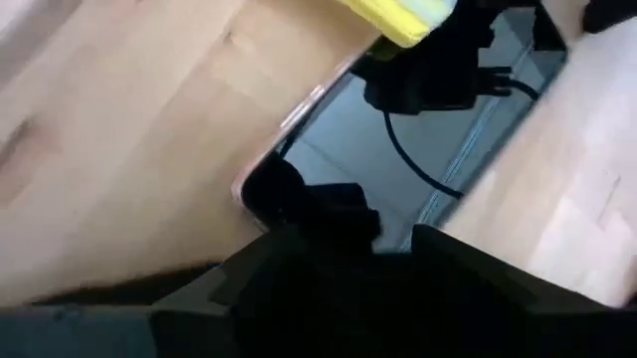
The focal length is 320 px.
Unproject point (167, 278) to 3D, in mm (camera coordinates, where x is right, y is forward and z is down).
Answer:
(-48, 103, 31)

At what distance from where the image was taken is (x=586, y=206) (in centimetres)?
17.6

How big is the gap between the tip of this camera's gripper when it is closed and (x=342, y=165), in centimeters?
2.6

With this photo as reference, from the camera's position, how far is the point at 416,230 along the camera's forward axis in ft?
0.34

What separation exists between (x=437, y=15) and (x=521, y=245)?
0.12 meters

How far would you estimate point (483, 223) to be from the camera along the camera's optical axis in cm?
15.1

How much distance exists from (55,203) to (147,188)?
0.083 feet

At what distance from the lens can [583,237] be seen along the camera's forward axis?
0.581ft

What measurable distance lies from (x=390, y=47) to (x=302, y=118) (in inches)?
1.77

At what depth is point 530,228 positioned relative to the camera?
0.533 ft

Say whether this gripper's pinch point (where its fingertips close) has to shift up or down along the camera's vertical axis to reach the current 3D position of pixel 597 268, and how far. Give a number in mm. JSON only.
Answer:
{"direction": "down", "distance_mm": 32}

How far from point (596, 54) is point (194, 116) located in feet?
0.66

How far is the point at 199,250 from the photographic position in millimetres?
106

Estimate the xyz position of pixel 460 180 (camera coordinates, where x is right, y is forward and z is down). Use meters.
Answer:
(0.062, 0.143, 0.000)

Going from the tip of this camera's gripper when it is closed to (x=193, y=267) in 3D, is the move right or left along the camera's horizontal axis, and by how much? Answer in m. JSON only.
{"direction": "left", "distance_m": 0.052}

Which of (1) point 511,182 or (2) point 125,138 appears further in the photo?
(1) point 511,182

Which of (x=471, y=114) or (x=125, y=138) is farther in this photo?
(x=471, y=114)

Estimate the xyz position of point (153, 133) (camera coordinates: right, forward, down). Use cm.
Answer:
(-5.2, 10.2, -1.5)

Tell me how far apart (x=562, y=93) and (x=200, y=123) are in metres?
0.17

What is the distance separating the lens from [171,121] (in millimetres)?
104

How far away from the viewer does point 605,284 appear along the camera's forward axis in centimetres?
18.7

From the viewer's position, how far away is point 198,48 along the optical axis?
105mm

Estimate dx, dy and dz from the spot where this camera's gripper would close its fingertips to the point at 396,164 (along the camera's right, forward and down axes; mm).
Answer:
(20, 18, -25)

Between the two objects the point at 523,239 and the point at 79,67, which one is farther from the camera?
the point at 523,239
